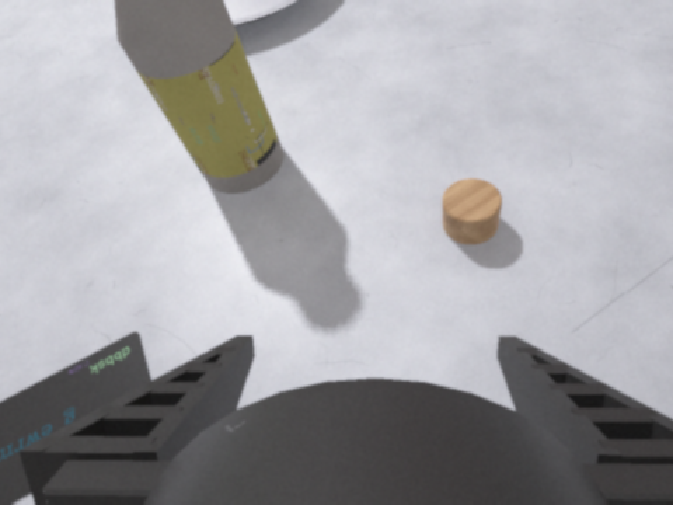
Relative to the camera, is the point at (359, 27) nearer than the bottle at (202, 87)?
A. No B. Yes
A
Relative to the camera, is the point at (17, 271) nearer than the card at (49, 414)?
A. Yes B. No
B
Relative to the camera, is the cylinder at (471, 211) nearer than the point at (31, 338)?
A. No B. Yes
B
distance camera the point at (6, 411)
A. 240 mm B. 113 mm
A
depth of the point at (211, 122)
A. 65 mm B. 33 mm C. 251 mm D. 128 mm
C
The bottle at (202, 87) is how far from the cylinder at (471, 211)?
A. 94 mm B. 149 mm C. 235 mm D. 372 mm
B
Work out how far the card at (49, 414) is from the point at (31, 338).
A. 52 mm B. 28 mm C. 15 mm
A
